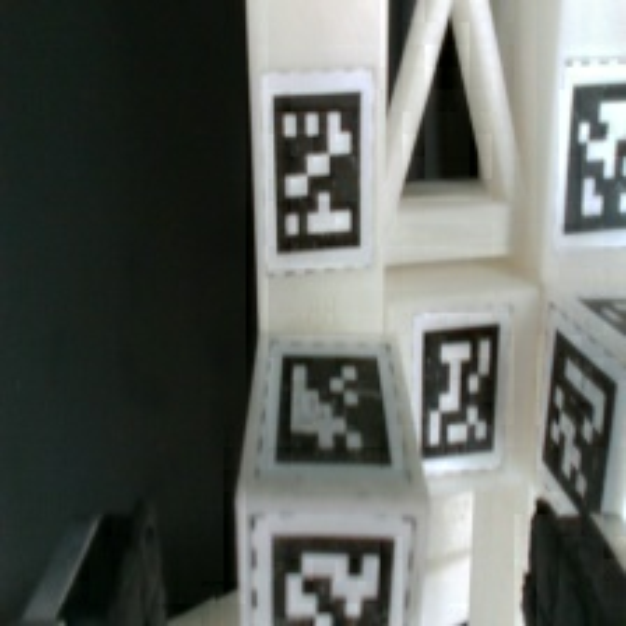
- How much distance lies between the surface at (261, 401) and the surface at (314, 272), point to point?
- around 2.7 cm
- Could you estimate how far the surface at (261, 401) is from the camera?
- around 8.8 cm
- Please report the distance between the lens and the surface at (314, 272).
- around 10.8 cm
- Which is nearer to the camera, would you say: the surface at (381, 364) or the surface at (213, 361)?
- the surface at (381, 364)
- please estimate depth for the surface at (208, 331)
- around 20.8 cm
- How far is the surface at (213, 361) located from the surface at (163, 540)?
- around 6.0 cm
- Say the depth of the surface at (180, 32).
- around 18.4 cm
